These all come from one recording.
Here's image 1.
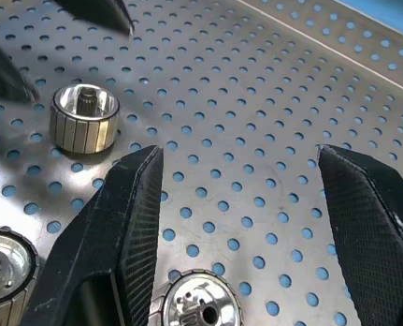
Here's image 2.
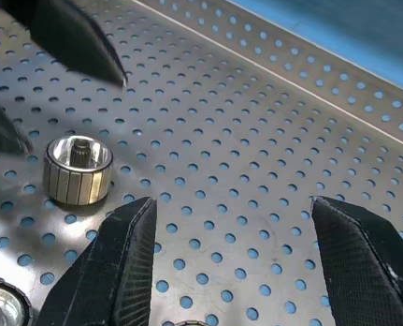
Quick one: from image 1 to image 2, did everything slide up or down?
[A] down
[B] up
[A] down

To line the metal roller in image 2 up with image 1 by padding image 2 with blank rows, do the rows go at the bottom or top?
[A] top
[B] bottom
[B] bottom

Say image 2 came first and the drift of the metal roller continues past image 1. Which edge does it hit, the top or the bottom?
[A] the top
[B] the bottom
[A] the top

